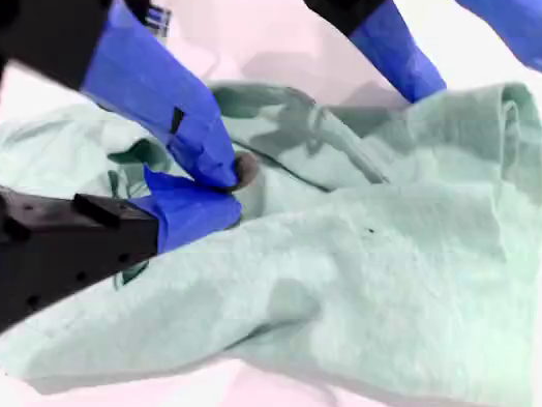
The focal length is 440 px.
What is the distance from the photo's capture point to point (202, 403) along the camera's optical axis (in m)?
0.185

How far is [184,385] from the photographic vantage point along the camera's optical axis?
191 mm

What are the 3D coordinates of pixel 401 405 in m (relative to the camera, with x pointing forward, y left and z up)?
(0.154, -0.045, -0.077)

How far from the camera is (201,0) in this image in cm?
30.3

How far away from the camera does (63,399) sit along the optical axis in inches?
8.52

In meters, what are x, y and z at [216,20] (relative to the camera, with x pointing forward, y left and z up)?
(0.288, 0.034, 0.127)

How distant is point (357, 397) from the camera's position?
6.33 inches

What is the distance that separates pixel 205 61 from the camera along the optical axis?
0.907 ft

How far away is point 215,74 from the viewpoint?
268 mm

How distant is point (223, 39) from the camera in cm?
27.7

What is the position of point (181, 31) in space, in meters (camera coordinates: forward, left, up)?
(0.298, 0.058, 0.124)

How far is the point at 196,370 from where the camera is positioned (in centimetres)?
19.2
